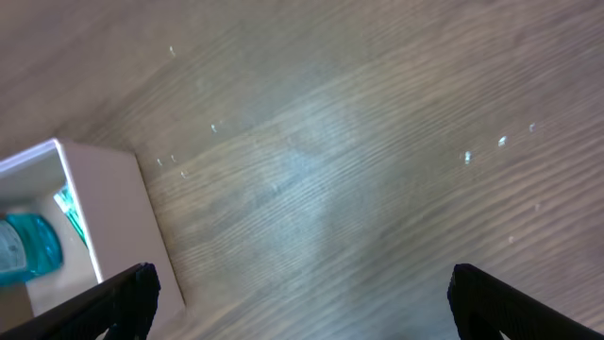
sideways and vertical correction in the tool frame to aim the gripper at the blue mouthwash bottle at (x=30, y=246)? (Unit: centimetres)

Shift 29.5 cm left and 14.4 cm down.

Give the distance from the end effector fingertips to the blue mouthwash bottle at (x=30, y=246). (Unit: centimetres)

Distance is 38.1 cm.

